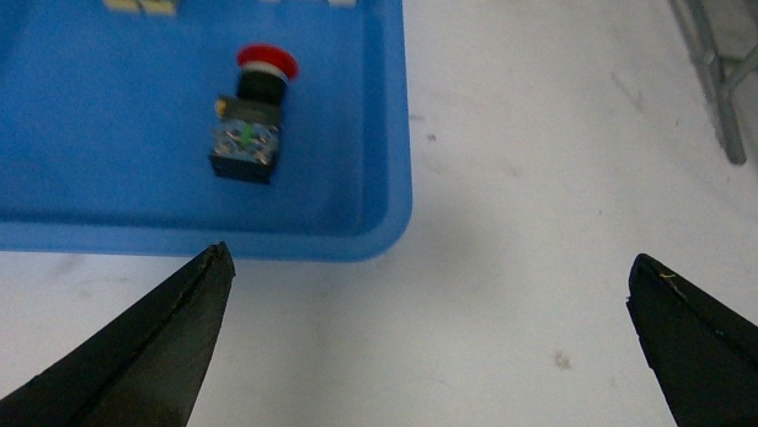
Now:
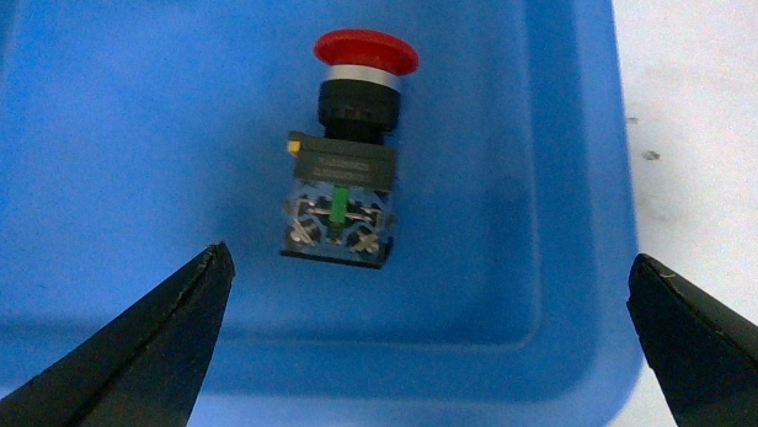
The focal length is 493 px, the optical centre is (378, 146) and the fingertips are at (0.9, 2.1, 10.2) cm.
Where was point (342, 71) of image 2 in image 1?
[253, 66]
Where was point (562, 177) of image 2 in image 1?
[375, 138]
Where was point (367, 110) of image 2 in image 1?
[266, 86]
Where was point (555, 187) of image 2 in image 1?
[372, 144]
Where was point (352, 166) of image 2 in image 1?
[256, 113]
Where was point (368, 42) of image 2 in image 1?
[270, 51]
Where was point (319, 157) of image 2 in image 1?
[236, 107]
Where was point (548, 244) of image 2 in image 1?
[366, 174]
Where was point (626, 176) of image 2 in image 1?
[407, 134]
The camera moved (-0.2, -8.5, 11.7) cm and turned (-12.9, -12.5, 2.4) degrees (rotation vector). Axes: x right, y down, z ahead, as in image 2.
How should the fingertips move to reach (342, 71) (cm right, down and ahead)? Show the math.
Match in image 1: (253, 66)
Lens distortion: small
With the camera's turn undone = (253, 66) rotated by (12.9, 12.5, -2.4) degrees = (354, -47)
Disparity in y = -47 - 71 = -118 px
Pixels from centre = -47 - 146 = -193 px
Depth = (focal length * move down - pixels from centre * move ahead) / disparity = (493 * (-8.5) - (-193) * 11.7) / (-118) = (-4190.5 - (-2258.1)) / (-118) = -1932.4 / (-118) = 16.4 cm
Right of the camera = (x - centre x) * depth / focal length = (342 - 378) * 16.4 / 493 = -1.2 cm
Down from the camera = (y - centre y) * depth / focal length = (71 - 146) * 16.4 / 493 = -2.5 cm
Offset = (right, down, depth) - fingertips = (-1.2, -2.5, 16.4) - (0.9, 2.1, 10.2) = (-2.1, -4.6, 6.2) cm
If I closed now, would that point be between the fingertips? no
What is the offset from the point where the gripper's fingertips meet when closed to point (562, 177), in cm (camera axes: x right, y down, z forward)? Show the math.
Match in image 1: (375, 138)
Lens distortion: small
With the camera's turn undone = (375, 138) rotated by (12.9, 12.5, -2.4) degrees = (483, 20)
Disparity in y = 20 - 177 = -157 px
Pixels from centre = 20 - 146 = -126 px
Depth = (focal length * move down - pixels from centre * move ahead) / disparity = (493 * (-8.5) - (-126) * 11.7) / (-157) = (-4190.5 - (-1474.2)) / (-157) = -2716.3 / (-157) = 17.3 cm
Right of the camera = (x - centre x) * depth / focal length = (562 - 378) * 17.3 / 493 = 6.5 cm
Down from the camera = (y - centre y) * depth / focal length = (177 - 146) * 17.3 / 493 = 1.1 cm
Offset = (right, down, depth) - fingertips = (6.5, 1.1, 17.3) - (0.9, 2.1, 10.2) = (5.6, -1.0, 7.1) cm
If I closed now, would that point be between the fingertips? no
